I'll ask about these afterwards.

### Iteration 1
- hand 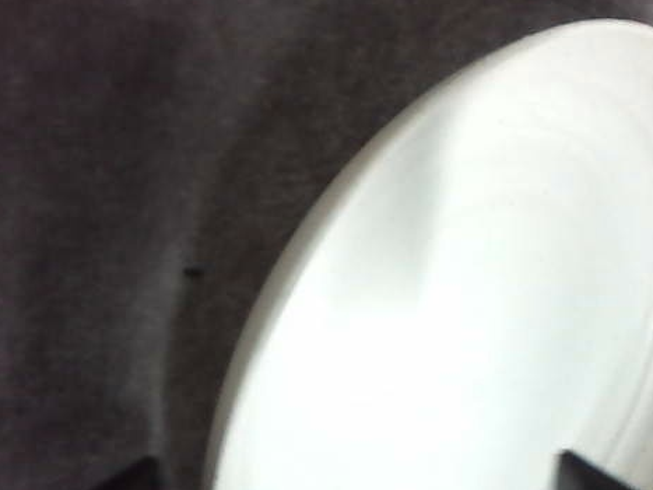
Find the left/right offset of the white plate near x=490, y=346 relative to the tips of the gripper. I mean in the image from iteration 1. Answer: Something like 3.6 centimeters to the right.

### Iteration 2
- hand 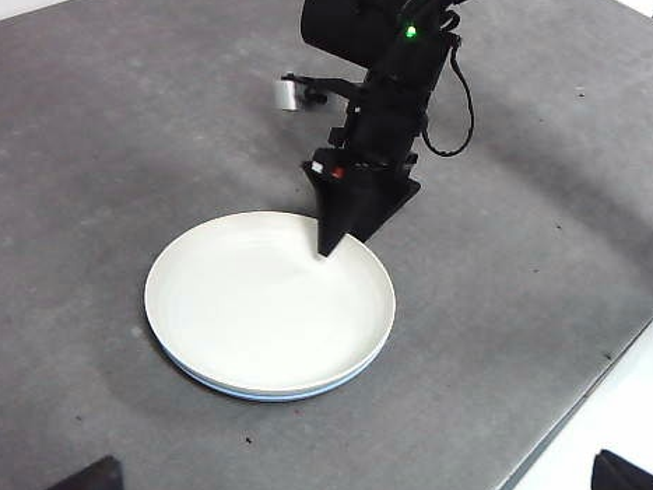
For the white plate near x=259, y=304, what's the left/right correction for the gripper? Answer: It's 8.8 centimeters to the left.
